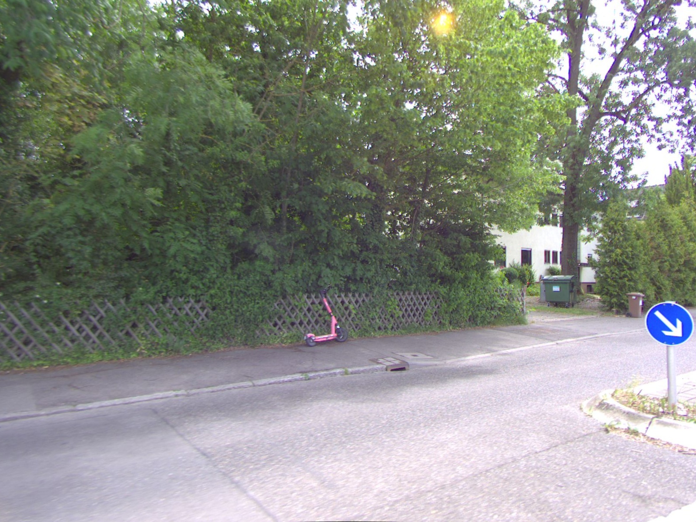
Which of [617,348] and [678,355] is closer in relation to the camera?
[678,355]

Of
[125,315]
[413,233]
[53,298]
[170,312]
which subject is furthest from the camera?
[413,233]

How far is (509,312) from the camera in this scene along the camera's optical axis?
13.4 m

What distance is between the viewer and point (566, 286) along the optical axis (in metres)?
19.5

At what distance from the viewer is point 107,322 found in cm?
733

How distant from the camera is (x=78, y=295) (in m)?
7.20

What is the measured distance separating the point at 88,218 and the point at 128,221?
2.00 ft

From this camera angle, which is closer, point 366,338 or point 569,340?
point 366,338

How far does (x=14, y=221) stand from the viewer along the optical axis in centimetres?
728

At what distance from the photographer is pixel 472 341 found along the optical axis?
10074 mm

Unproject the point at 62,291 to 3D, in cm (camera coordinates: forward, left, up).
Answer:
(702, 465, -48)

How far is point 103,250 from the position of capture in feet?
25.0

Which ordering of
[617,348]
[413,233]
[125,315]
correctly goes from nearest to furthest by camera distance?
[125,315] → [617,348] → [413,233]

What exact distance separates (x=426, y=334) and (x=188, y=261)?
19.1 ft

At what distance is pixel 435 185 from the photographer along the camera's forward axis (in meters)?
12.5

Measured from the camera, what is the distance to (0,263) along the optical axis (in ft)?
24.3

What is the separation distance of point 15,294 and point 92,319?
1415 millimetres

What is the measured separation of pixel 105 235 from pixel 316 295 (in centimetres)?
432

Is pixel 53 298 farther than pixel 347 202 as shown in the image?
No

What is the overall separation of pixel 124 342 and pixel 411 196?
7285 mm

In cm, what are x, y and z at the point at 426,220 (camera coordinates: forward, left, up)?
(1349, -247, 123)

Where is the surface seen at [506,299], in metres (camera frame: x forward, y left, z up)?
(13.31, -4.94, -1.17)

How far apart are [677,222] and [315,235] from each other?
21.0 metres
